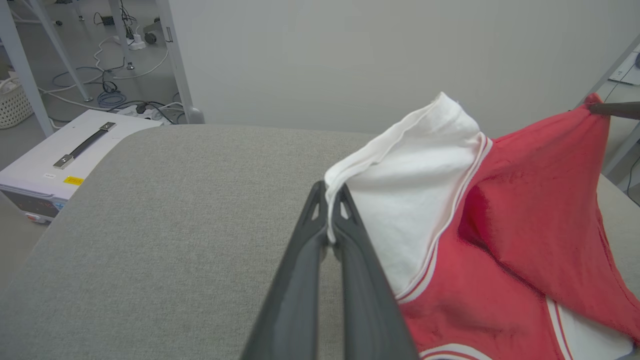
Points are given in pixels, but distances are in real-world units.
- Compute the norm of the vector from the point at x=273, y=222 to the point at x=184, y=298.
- Roughly 5.0 inches.
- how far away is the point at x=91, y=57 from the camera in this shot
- That's 54.0 inches.
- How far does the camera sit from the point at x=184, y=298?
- Somewhere near 10.0 inches.
